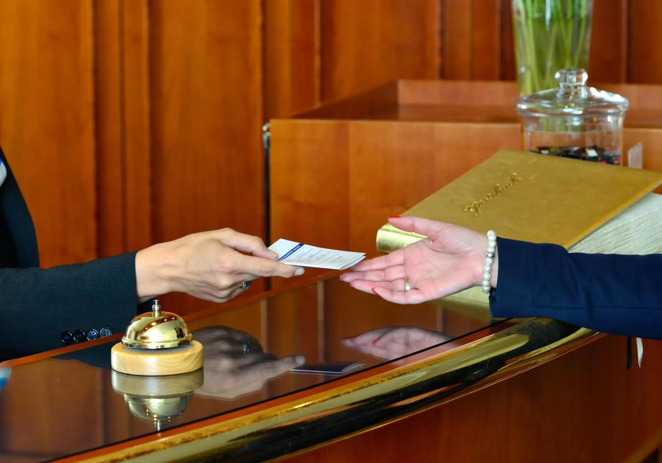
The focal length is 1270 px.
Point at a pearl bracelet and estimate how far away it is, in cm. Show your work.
Pixel: (489, 261)
Endpoints: (485, 293), (492, 230)
Apparent size = √((492 − 485)² + (293 − 230)²) = 63 px
True size ≈ 6.6 cm
Distance from the camera = focal length × true size / apparent size = 1270 × 6.6 / 63 = 133.0 cm
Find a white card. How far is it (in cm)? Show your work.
Pixel: (314, 255)
Endpoints: (269, 248), (364, 258)
Apparent size = √((364 − 269)² + (258 − 248)²) = 96 px
True size ≈ 11.0 cm
Distance from the camera = focal length × true size / apparent size = 1270 × 11.0 / 96 = 145.5 cm
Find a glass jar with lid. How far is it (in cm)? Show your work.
Pixel: (574, 120)
Endpoints: (516, 106), (621, 130)
Apparent size = √((621 − 516)² + (130 − 106)²) = 108 px
True size ≈ 15.3 cm
Distance from the camera = focal length × true size / apparent size = 1270 × 15.3 / 108 = 179.9 cm
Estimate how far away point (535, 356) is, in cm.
124.2
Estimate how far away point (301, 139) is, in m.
2.08
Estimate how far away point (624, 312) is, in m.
1.30
